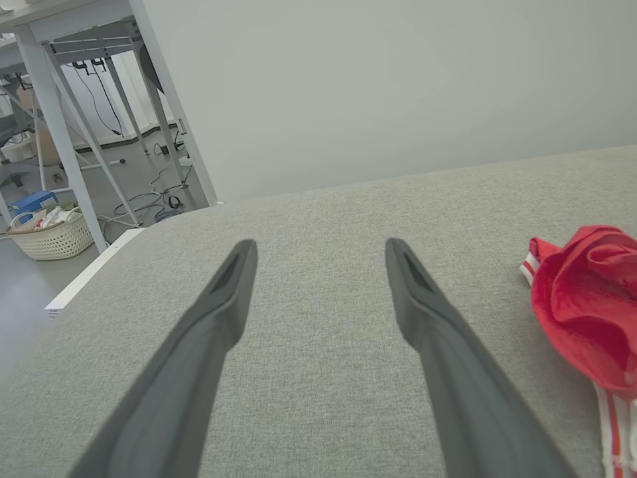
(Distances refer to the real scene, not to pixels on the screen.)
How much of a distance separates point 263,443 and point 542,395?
0.173 metres

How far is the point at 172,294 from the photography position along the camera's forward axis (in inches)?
13.31

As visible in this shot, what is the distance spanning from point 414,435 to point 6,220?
2035 millimetres

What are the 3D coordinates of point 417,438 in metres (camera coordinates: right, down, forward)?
(0.058, 0.117, 0.193)

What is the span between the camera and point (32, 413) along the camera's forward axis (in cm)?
24.9

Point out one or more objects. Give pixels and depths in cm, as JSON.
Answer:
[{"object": "basket", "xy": [53, 236], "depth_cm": 120.0}]

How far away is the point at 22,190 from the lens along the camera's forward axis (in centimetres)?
222.2

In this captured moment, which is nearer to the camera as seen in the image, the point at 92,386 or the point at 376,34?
the point at 92,386

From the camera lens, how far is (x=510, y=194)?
37.0cm

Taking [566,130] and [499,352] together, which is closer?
[499,352]

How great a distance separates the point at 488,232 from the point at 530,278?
0.259 feet

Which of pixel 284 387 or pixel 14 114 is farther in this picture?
pixel 14 114

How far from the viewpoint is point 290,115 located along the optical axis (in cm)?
67.6

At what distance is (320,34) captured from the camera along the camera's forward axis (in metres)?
0.580

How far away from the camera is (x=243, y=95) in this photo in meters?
0.662

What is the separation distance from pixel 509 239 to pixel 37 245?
1609 mm

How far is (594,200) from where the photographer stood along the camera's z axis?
1.096 feet

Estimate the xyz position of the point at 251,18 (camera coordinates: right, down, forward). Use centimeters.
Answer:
(-12.4, -40.8, 57.7)
